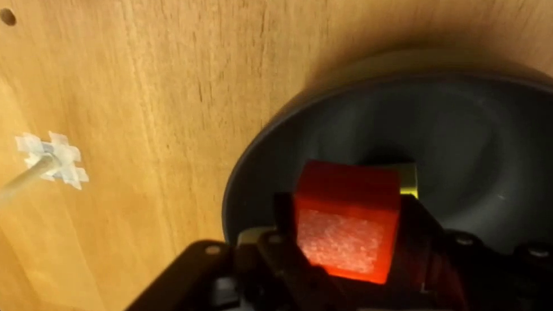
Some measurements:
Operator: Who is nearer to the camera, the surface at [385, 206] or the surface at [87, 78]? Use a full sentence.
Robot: For the surface at [385, 206] versus the surface at [87, 78], closer to the camera is the surface at [385, 206].
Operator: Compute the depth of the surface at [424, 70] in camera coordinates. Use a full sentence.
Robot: The camera is separated from the surface at [424, 70] by 130 mm.
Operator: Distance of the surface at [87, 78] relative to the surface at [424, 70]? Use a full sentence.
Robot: The segment joining the surface at [424, 70] and the surface at [87, 78] has a length of 190 mm.
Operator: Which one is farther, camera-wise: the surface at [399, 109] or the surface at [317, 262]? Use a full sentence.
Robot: Given the surface at [399, 109] and the surface at [317, 262], the farther one from the lens is the surface at [399, 109].
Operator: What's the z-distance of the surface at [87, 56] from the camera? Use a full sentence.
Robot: The distance from the camera to the surface at [87, 56] is 230 mm.
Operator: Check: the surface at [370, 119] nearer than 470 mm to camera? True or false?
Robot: True.
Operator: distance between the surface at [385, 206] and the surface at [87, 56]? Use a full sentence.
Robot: The distance of the surface at [385, 206] from the surface at [87, 56] is about 182 mm.
